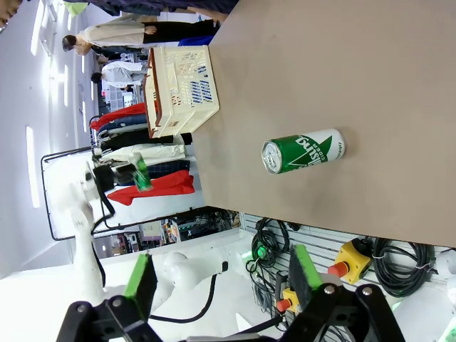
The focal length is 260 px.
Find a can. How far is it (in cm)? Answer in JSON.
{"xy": [293, 152], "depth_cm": 35.0}
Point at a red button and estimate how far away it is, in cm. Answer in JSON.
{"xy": [340, 266], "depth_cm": 52.9}
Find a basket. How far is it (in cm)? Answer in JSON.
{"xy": [179, 85], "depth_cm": 79.8}
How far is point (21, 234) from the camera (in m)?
2.155
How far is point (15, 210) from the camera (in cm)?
215.0
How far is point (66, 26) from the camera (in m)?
4.627
